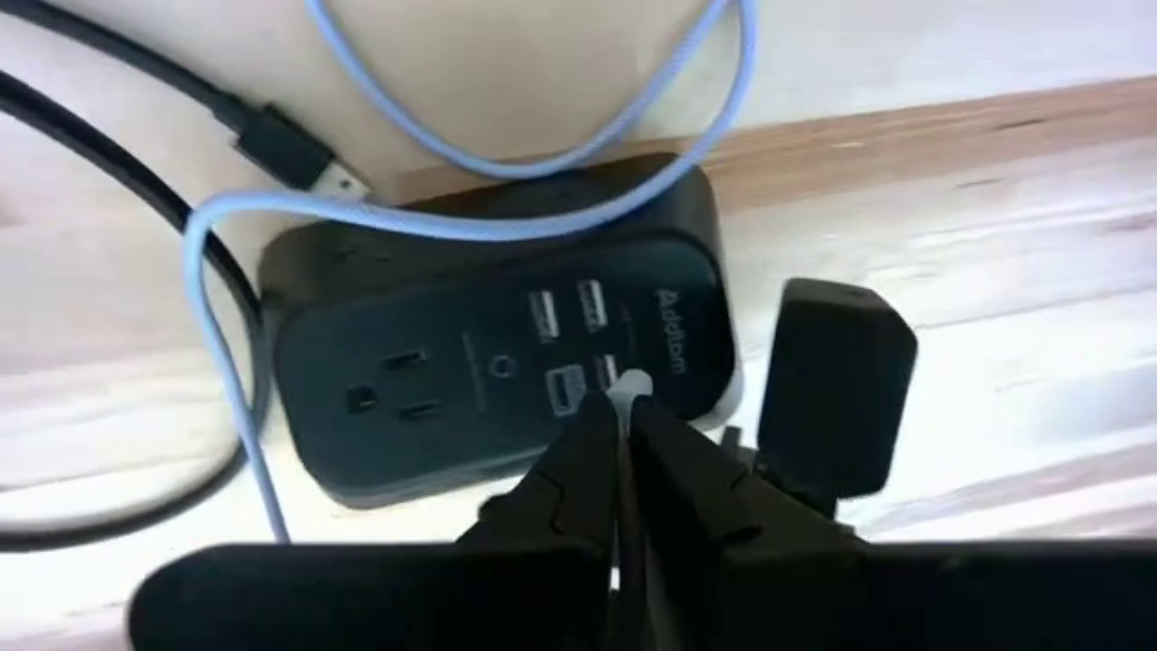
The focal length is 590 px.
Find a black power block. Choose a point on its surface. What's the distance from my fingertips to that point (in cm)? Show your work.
Where the fingertips would meet: at (633, 423), depth ≈ 10.9 cm
Black power block: at (447, 340), depth ≈ 13.9 cm
Forward = object depth − fingertip depth = 13.9 − 10.9 = 3.0 cm
Right of the fingertips ≈ -4.1 cm
Down from the fingertips ≈ -1.4 cm
Straight-line distance = √(forward² + right² + down²) = √(3.0² + (-4.1)² + (-1.4)²) = 5.3 cm
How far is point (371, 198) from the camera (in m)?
0.172
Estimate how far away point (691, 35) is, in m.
0.162
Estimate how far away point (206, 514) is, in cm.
22.7
